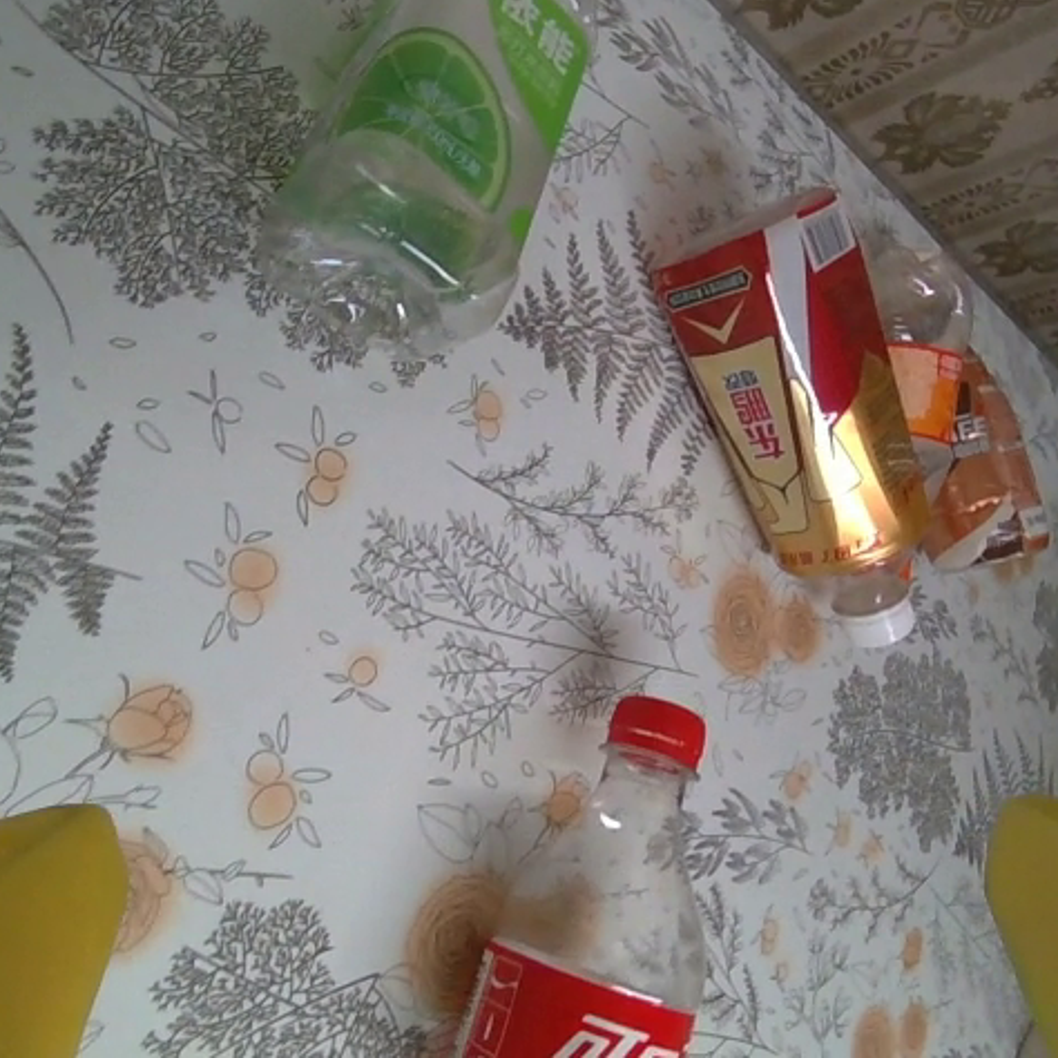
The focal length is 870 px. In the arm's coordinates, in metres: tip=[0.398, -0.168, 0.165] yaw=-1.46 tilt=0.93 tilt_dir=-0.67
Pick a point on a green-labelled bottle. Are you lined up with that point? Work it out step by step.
Green-labelled bottle: pixel (429, 143)
Going straight down, the gripper lands at: (118, 749)
Error right in the image ≈ 0.043 m
Error up in the image ≈ 0.140 m
Image right, in the arm's axes = (cos(yaw), sin(yaw)) = (cos(-1.46), sin(-1.46)) = (0.111, -0.994)
Image up, in the arm's axes = (-sin(yaw), cos(yaw)) = (0.994, 0.111)
Move = error right · image right + error up · image up = 0.043 · (0.111, -0.994) + 0.140 · (0.994, 0.111) = (0.144, -0.027) m
Goal = tip + move = (0.398, -0.168) + (0.144, -0.027) = (0.542, -0.195) m
Length of the move = √(0.144² + (-0.027)²) = 0.147 m
Lined up (within 0.02 m)? 0.147 ≥ 0.02, so no
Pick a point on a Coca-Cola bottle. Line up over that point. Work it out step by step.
Coca-Cola bottle: pixel (601, 927)
Going straight down, the gripper lands at: (118, 749)
Error right in the image ≈ 0.112 m
Error up in the image ≈ -0.053 m
Image right, in the arm's axes = (cos(yaw), sin(yaw)) = (cos(-1.46), sin(-1.46)) = (0.111, -0.994)
Image up, in the arm's axes = (-sin(yaw), cos(yaw)) = (0.994, 0.111)
Move = error right · image right + error up · image up = 0.112 · (0.111, -0.994) + (-0.053) · (0.994, 0.111) = (-0.040, -0.117) m
Goal = tip + move = (0.398, -0.168) + (-0.040, -0.117) = (0.358, -0.285) m
Length of the move = √((-0.040)² + (-0.117)²) = 0.124 m
Already lined up (within 0.02 m)? 0.124 ≥ 0.02, so no
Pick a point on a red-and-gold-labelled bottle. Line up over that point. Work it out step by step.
Red-and-gold-labelled bottle: pixel (795, 414)
Going straight down, the gripper lands at: (118, 749)
Error right in the image ≈ 0.211 m
Error up in the image ≈ 0.106 m
Image right, in the arm's axes = (cos(yaw), sin(yaw)) = (cos(-1.46), sin(-1.46)) = (0.111, -0.994)
Image up, in the arm's axes = (-sin(yaw), cos(yaw)) = (0.994, 0.111)
Move = error right · image right + error up · image up = 0.211 · (0.111, -0.994) + 0.106 · (0.994, 0.111) = (0.129, -0.198) m
Goal = tip + move = (0.398, -0.168) + (0.129, -0.198) = (0.527, -0.366) m
Length of the move = √(0.129² + (-0.198)²) = 0.236 m
Already lined up (within 0.02 m)? 0.236 ≥ 0.02, so no
